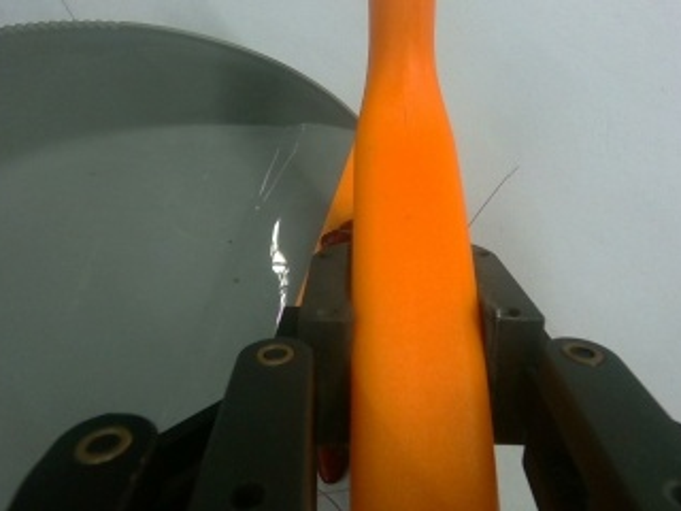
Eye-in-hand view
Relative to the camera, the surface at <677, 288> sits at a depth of 16.2 centimeters.
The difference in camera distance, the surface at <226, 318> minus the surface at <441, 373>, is 7.1 centimeters.
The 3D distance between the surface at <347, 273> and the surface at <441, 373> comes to 2.9 centimeters.
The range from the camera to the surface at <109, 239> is 15.5 centimeters.
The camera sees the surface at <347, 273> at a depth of 9.5 centimeters.
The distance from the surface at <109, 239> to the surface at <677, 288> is 19.9 centimeters.
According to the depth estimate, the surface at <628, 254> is 16.7 centimeters from the camera.
